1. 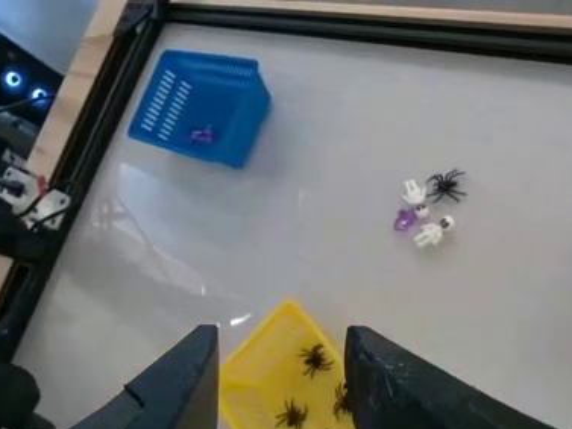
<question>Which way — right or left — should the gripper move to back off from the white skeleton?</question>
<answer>Left.</answer>
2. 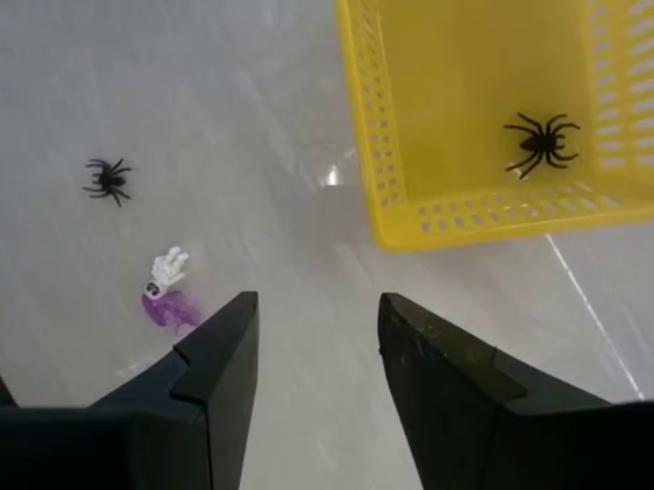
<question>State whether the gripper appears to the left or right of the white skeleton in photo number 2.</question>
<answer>Right.</answer>
